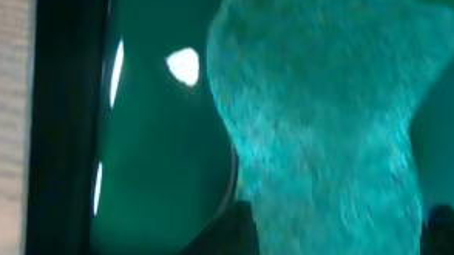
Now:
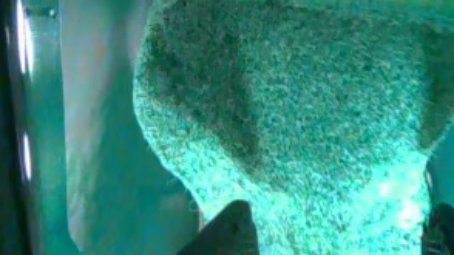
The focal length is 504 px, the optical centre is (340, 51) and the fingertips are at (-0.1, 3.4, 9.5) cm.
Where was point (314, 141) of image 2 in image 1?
[335, 86]
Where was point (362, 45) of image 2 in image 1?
[372, 16]
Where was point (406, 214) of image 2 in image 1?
[394, 157]
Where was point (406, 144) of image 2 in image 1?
[398, 96]
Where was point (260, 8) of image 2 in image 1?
out of view
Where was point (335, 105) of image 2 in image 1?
[352, 60]
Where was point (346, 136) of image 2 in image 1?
[358, 84]
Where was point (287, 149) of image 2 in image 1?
[316, 91]
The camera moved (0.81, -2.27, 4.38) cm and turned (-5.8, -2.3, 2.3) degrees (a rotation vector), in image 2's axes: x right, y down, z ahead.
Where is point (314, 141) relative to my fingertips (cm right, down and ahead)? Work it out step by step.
Same point in image 1: (335, 86)
Lens distortion: small
Without the rotation = (335, 86) rotated by (5.8, 2.3, -2.3) degrees = (356, 35)
Disparity in y = 35 − 141 = -106 px
Pixels from centre = 35 − 51 = -16 px
Depth = (focal length × move down − pixels from centre × move ahead) / disparity = (504 × (-2.27) − (-16) × 4.38) / (-106) = (-1144.08 − (-70.08)) / (-106) = -1074 / (-106) = 10.1 cm
Right of the camera = (x − centre x) × depth / focal length = (314 − 340) × 10.1 / 504 = -0.5 cm
Down from the camera = (y − centre y) × depth / focal length = (141 − 51) × 10.1 / 504 = 1.8 cm
Offset = (right, down, depth) − fingertips = (-0.5, 1.8, 10.1) − (-0.1, 3.4, 9.5) = (-0.4, -1.6, 0.6) cm
Is that point where the fingertips would close? maybe
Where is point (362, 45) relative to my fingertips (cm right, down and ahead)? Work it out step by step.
Same point in image 1: (372, 16)
Lens distortion: small
Without the rotation = (372, 16) rotated by (5.8, 2.3, -2.3) degrees = (390, -38)
Disparity in y = -38 − 45 = -83 px
Pixels from centre = -38 − 51 = -89 px
Depth = (focal length × move down − pixels from centre × move ahead) / disparity = (504 × (-2.27) − (-89) × 4.38) / (-83) = (-1144.08 − (-389.82)) / (-83) = -754.26 / (-83) = 9.1 cm
Right of the camera = (x − centre x) × depth / focal length = (362 − 340) × 9.1 / 504 = 0.4 cm
Down from the camera = (y − centre y) × depth / focal length = (45 − 51) × 9.1 / 504 = -0.1 cm
Offset = (right, down, depth) − fingertips = (0.4, -0.1, 9.1) − (-0.1, 3.4, 9.5) = (0.5, -3.5, -0.4) cm
Is that point where the fingertips would close? no
